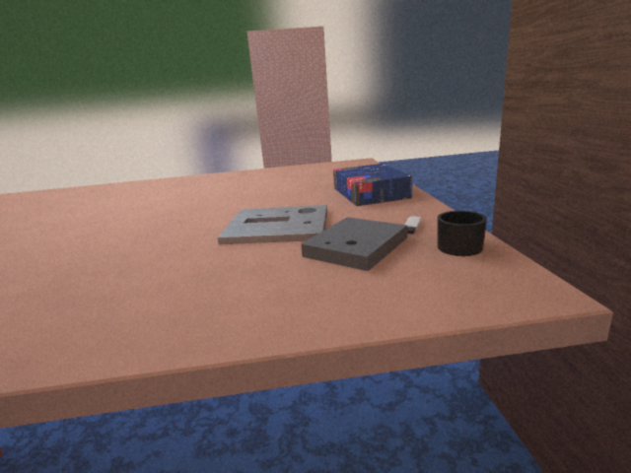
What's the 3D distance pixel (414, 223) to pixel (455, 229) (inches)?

3.8

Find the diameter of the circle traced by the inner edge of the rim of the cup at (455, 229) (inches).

1.7

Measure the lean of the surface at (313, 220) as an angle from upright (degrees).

88

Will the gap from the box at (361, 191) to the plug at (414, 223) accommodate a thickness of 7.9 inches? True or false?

false

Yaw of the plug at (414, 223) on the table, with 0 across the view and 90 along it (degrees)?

68

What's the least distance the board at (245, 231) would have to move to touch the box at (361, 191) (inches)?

1.9

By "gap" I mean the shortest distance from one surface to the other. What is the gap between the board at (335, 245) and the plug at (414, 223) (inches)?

0.4

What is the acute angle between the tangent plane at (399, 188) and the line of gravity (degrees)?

0

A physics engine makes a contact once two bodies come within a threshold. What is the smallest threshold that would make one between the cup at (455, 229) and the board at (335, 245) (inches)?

1.5

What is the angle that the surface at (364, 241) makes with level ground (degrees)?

0

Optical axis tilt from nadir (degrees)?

69

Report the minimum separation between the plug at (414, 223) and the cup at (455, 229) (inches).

1.5

